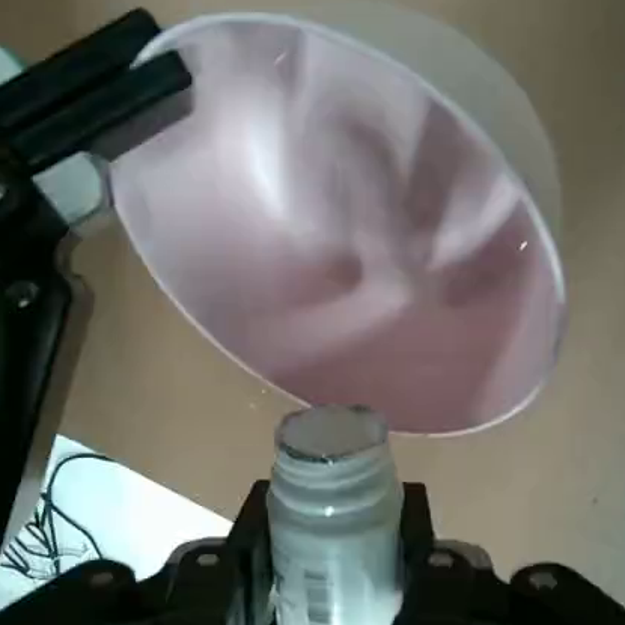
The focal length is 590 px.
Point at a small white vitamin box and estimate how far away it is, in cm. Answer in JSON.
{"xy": [330, 539], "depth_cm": 12.4}
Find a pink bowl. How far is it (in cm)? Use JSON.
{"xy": [339, 252], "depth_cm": 21.5}
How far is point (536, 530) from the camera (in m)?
0.47
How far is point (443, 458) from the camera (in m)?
0.48
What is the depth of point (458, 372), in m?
0.19
